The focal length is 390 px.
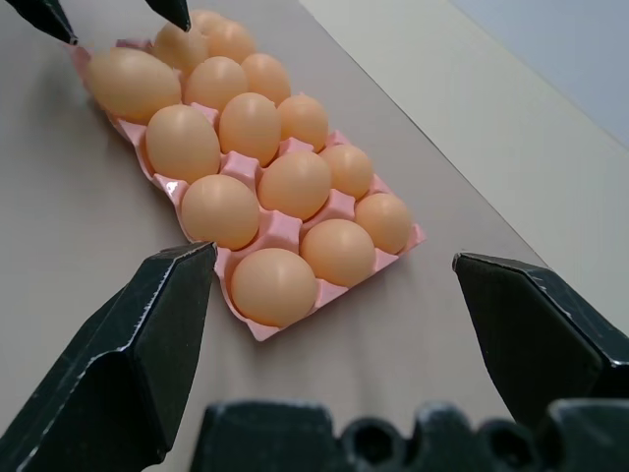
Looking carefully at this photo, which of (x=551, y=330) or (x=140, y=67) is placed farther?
(x=140, y=67)

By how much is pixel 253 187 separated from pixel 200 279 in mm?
144

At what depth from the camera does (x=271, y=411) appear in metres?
0.050

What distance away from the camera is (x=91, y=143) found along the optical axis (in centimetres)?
24.8

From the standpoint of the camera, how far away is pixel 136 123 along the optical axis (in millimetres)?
229

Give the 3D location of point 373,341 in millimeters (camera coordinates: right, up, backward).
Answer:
(37, -62, -225)

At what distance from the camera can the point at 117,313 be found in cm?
6.1

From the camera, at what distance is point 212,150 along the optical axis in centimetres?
22.5

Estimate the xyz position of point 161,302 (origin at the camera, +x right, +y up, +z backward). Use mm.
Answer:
(-25, -11, -65)

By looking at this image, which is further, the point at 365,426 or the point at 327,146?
the point at 327,146

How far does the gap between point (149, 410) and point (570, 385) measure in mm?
68

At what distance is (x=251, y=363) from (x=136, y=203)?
11.9 cm

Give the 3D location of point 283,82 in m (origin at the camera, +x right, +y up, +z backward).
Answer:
(-0.020, 0.116, -0.293)

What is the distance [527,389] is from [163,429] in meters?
0.066

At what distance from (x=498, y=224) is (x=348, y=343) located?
206mm

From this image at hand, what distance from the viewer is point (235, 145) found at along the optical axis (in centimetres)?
23.7

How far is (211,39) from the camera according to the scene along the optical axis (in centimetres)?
29.5

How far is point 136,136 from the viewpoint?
21.9 cm

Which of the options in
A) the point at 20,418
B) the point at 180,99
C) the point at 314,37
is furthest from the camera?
the point at 314,37

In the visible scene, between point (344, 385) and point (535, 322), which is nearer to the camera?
point (535, 322)

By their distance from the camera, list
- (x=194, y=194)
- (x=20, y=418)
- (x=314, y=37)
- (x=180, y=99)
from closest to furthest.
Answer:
(x=20, y=418), (x=194, y=194), (x=180, y=99), (x=314, y=37)

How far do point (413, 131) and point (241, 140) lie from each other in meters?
0.220

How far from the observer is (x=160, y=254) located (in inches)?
3.26
